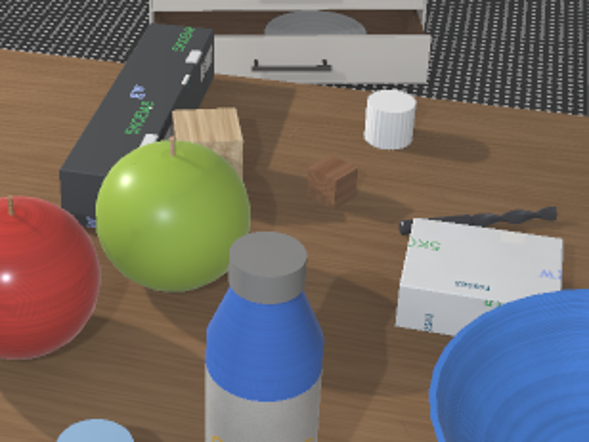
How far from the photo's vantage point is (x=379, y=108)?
814 millimetres

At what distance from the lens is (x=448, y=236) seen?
0.700 m

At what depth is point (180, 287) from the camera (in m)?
0.670

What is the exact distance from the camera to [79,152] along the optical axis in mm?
735

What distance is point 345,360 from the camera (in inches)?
25.77

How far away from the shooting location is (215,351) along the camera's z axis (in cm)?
50.8

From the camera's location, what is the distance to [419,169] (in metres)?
0.807

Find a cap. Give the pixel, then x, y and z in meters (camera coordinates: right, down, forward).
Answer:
(389, 119), at (0.059, -0.064, 0.813)
